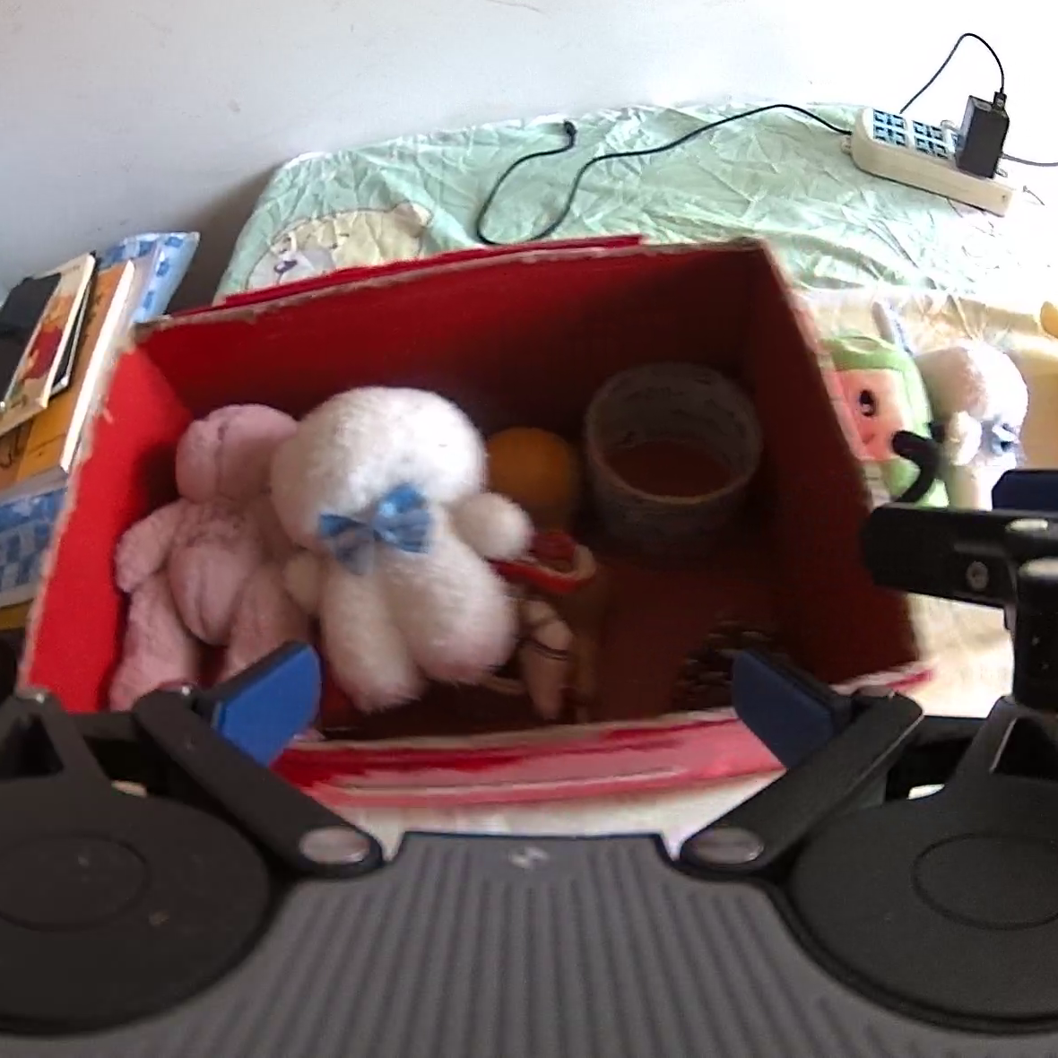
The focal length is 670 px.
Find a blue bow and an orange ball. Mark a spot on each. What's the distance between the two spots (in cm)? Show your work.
Blue bow: pixel (397, 539), depth ≈ 22.6 cm
Orange ball: pixel (532, 467), depth ≈ 29.5 cm
Difference across the image ≈ 5.3 cm
Depth difference = 29.5 - 22.6 = 6.9 cm
Total distance = sqrt(difference across the image^2 + depth difference^2) = sqrt(5.3^2 + 6.9^2) = 8.7 cm
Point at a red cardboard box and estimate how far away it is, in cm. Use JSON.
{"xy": [819, 395], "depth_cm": 22.0}
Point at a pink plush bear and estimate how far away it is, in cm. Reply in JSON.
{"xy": [200, 530], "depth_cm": 24.8}
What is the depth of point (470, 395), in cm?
31.8
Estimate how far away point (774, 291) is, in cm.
24.9
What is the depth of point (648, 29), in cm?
51.1
